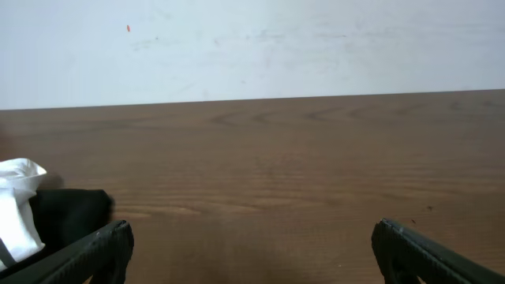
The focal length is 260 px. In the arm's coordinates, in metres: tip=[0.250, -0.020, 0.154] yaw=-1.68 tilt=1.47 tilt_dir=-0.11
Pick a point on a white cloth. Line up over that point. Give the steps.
White cloth: at (21, 173)
Where the gripper would land: below the picture
Error right in the picture ≈ -0.276 m
Error up in the picture ≈ 0.172 m
Picture right, in the arm's axes = (cos(yaw), sin(yaw)) = (cos(-1.68), sin(-1.68)) = (-0.109, -0.994)
Picture up, in the arm's axes = (-sin(yaw), cos(yaw)) = (0.994, -0.109)
Move = error right · picture right + error up · picture up = -0.276 · (-0.109, -0.994) + 0.172 · (0.994, -0.109) = (0.201, 0.256) m
Goal = tip + move = (0.250, -0.020) + (0.201, 0.256) = (0.451, 0.236) m
Distance to move = √(0.201² + 0.256²) = 0.325 m
Lined up before moving (within 0.02 m)? 0.325 ≥ 0.02, so no
